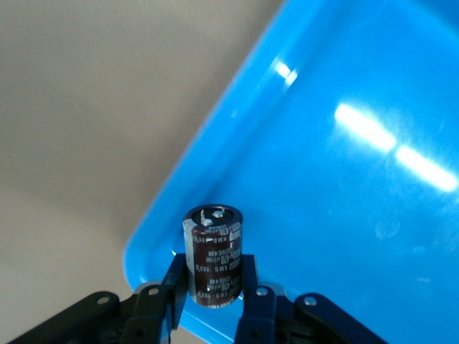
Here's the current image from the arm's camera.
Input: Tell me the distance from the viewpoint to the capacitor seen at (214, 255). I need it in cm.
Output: 13.6
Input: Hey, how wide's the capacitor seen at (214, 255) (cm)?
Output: 2.8
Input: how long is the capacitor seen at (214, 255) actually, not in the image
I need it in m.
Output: 0.054
